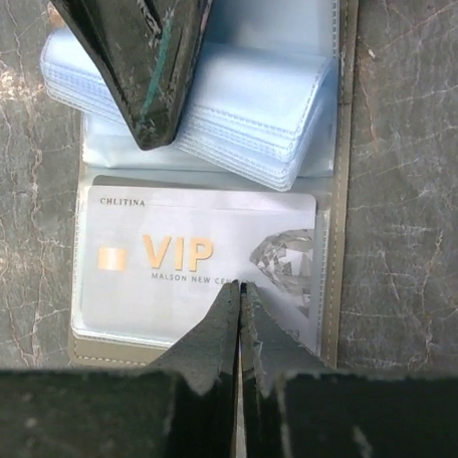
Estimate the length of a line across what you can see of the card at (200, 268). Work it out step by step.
Physical span ~ 9.2 cm
Endpoints: (76, 263), (312, 273)
Span in pixels = sqrt((312 - 76)**2 + (273 - 263)**2) = 236 px
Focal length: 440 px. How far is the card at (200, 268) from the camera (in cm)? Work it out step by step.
Depth = focal length * physical span / span in pixels = 440 * 9.2 / 236 = 17.2 cm
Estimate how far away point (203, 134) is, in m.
0.137
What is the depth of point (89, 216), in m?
0.169
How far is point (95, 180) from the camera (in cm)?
17.3
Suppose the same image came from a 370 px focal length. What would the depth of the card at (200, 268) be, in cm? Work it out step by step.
Depth = focal length * physical span / span in pixels = 370 * 9.2 / 236 = 14.4 cm
